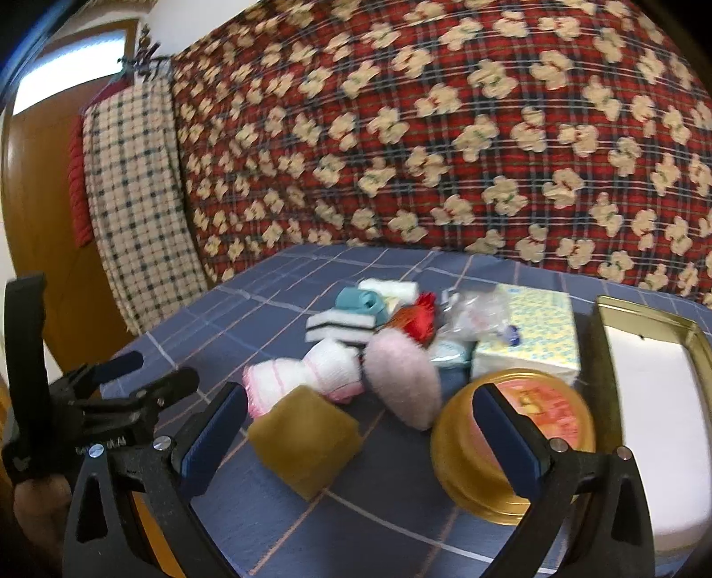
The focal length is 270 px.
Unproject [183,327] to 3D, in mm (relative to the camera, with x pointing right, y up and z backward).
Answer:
(-302, -36, -398)

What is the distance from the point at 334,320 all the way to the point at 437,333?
10.5 cm

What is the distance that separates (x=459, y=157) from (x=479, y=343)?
34.2cm

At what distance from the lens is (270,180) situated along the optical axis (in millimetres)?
636

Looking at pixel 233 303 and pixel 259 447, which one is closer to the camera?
pixel 259 447

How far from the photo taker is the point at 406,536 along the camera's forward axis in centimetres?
12.8

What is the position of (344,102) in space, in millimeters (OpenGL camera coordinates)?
(-29, 394, -422)

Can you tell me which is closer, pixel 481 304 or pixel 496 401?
pixel 496 401

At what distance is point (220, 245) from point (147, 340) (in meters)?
0.584

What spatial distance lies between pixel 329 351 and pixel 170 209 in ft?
3.088

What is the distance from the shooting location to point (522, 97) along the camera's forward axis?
10.82 inches

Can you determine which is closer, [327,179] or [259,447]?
[259,447]

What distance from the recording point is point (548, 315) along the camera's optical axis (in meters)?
0.217

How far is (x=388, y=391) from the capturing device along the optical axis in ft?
0.648

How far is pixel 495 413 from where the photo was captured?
0.087 metres

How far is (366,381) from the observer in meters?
0.259

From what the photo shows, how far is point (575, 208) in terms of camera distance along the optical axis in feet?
1.099

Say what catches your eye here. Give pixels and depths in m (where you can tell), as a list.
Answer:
- quilt [445, 133]: 0.376 m
- blue checked bedspread [285, 524]: 0.142 m
- open gold tin [601, 338]
- bed sheet [337, 524]: 0.141 m
- pink-edged white towel [311, 369]: 0.217 m
- mustard sponge [307, 439]: 0.161 m
